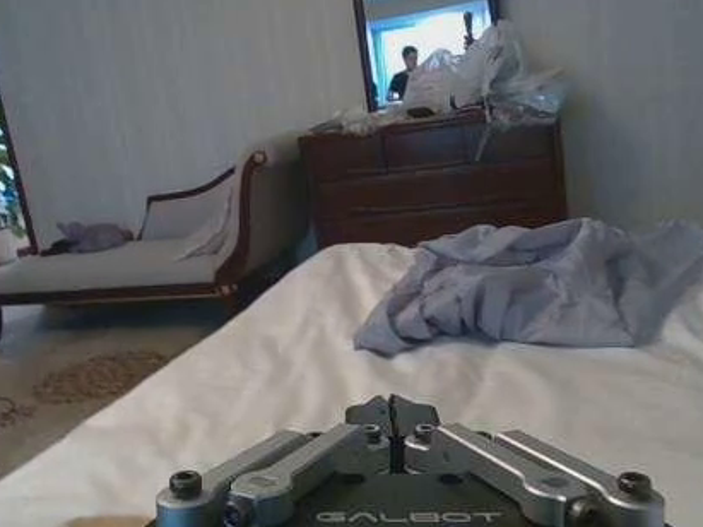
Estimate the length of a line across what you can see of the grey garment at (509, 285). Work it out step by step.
Real size: about 49.4 cm
Endpoints: (392, 290), (693, 279)
Size in the image = sqrt((693 - 392)^2 + (290 - 279)^2) = 301 px
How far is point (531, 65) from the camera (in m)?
3.195
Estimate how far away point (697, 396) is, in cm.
69.6
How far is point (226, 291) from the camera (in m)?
3.141
